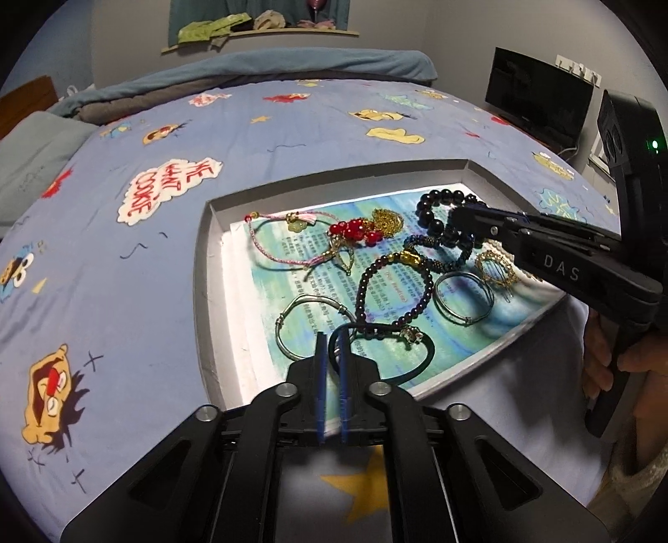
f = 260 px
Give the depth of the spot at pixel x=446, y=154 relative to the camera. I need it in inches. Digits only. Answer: 13.5
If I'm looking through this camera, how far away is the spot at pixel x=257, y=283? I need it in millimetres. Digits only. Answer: 176
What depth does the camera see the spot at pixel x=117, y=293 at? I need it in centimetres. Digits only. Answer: 16.2
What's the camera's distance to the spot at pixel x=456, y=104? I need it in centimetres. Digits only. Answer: 68.2
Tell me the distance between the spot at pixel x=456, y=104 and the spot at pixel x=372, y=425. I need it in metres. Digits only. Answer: 0.989
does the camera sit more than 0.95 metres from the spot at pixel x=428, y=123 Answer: no
